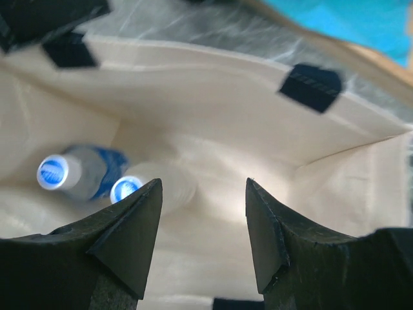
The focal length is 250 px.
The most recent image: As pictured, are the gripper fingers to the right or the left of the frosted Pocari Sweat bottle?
Right.

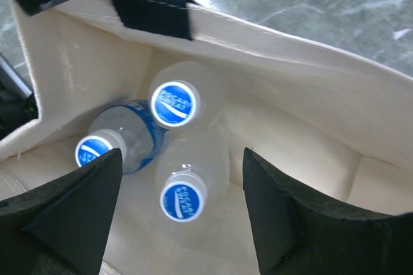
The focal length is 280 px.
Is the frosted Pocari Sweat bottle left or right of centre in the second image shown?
Left.

